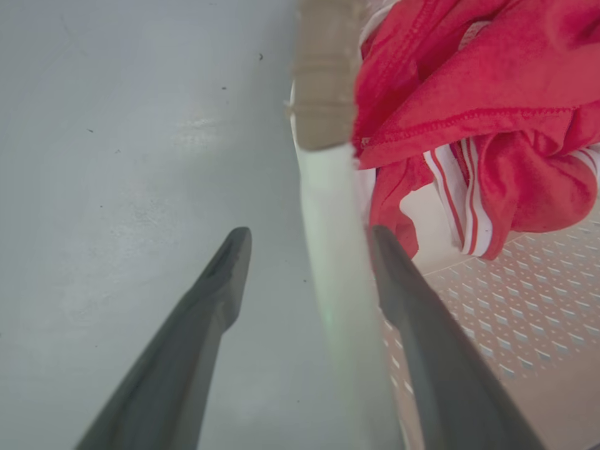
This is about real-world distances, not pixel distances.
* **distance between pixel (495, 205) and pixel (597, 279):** 4.2 inches
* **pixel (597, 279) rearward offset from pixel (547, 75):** 2.7 inches
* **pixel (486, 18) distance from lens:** 6.1 inches
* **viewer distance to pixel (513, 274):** 9.6 inches
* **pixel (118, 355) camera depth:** 9.2 inches
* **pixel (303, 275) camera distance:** 9.5 inches
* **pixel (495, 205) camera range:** 8.1 inches
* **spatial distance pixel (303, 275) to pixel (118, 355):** 5.8 inches
